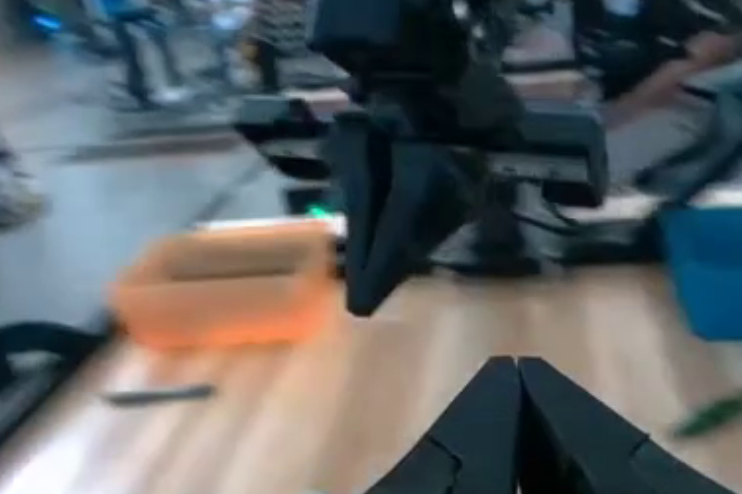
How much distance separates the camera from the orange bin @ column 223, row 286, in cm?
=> ~55.5 cm.
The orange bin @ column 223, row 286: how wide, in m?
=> ~0.192 m.
